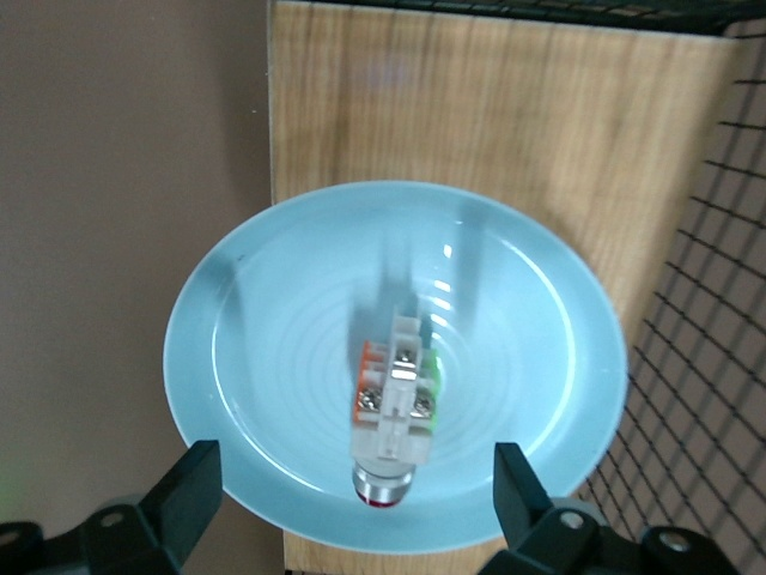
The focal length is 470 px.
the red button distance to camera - 7.2 in
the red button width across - 1.3 in
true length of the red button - 3.3 in
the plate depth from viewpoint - 7.6 in
